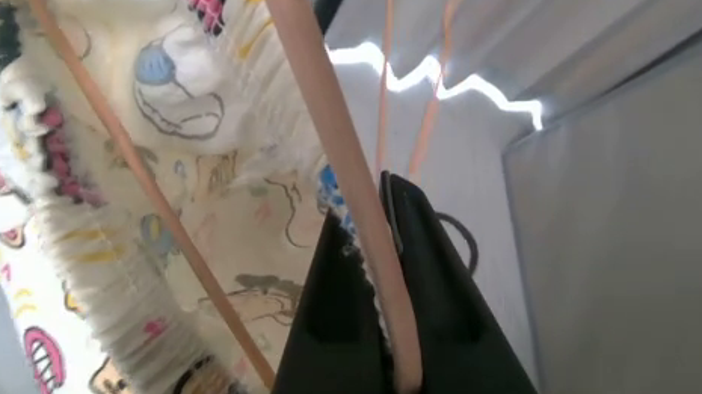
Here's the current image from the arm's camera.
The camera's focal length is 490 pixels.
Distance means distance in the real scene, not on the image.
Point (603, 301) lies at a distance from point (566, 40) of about 2.0 feet.
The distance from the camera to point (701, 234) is 3.3 feet.
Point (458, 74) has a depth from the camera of 4.2 feet.
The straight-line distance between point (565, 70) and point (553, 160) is 0.8 feet.
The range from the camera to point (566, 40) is 3.7 feet.
